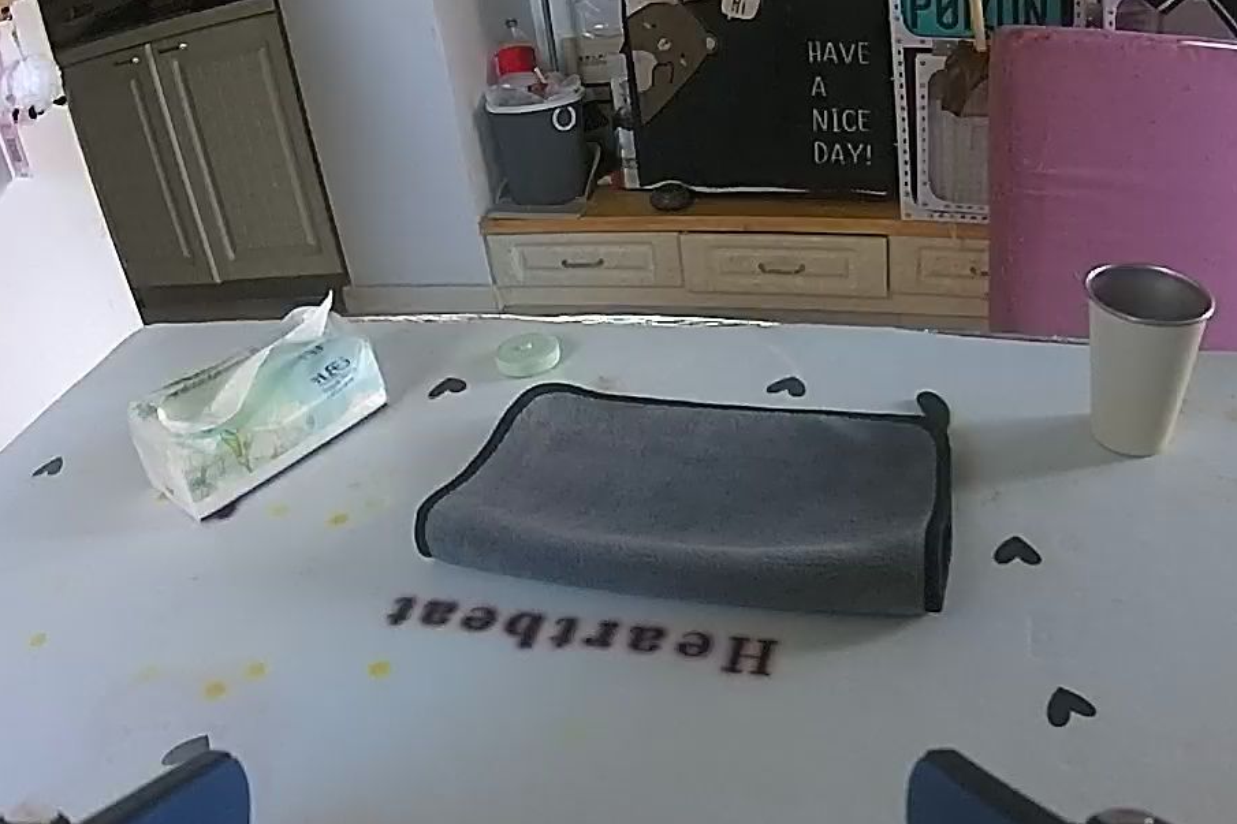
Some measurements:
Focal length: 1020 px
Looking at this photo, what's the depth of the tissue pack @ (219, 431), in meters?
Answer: 0.665 m
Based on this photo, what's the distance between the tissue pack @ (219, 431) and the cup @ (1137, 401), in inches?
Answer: 23.6 in
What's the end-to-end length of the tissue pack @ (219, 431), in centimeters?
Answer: 19.0 cm
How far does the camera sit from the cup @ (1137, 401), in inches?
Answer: 21.9 in
